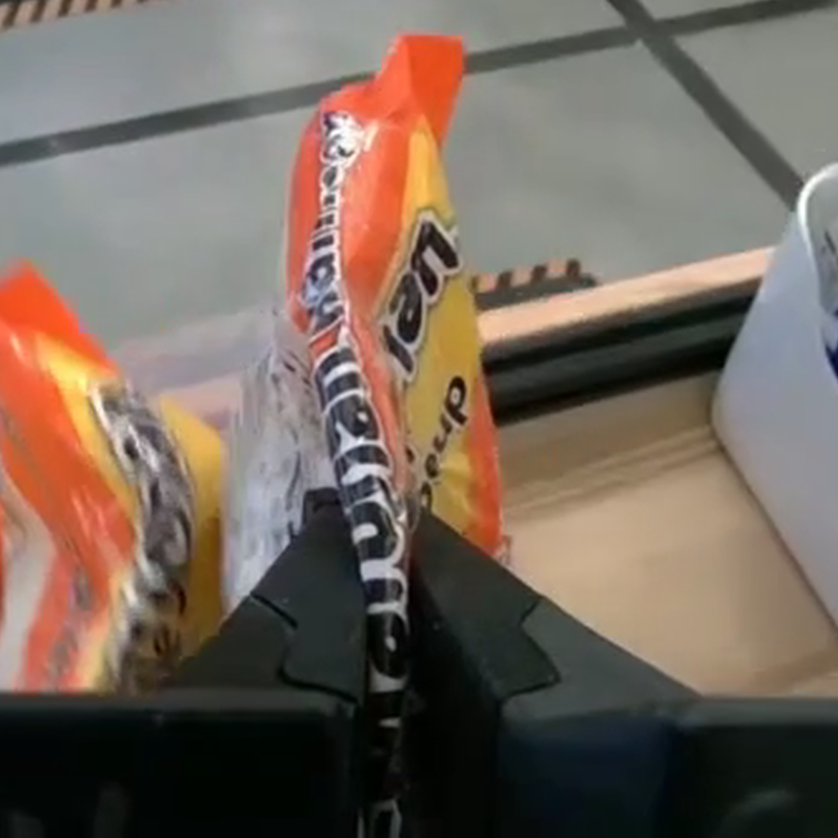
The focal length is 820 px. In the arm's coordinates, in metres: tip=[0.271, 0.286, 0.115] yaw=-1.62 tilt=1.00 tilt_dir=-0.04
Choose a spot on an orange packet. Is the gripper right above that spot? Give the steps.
Orange packet: pixel (382, 309)
Going straight down, the gripper lands at: (381, 533)
Error right in the image ≈ 0.001 m
Error up in the image ≈ 0.025 m
Image right, in the arm's axes = (cos(yaw), sin(yaw)) = (cos(-1.62), sin(-1.62)) = (-0.049, -0.999)
Image up, in the arm's axes = (-sin(yaw), cos(yaw)) = (0.999, -0.049)
Move = error right × image right + error up × image up = 0.001 × (-0.049, -0.999) + 0.025 × (0.999, -0.049) = (0.025, -0.002) m
Goal = tip + move = (0.271, 0.286) + (0.025, -0.002) = (0.296, 0.284) m
Length of the move = √(0.025² + (-0.002)²) = 0.025 m
Lined up (within 0.02 m)? 0.025 ≥ 0.02, so no
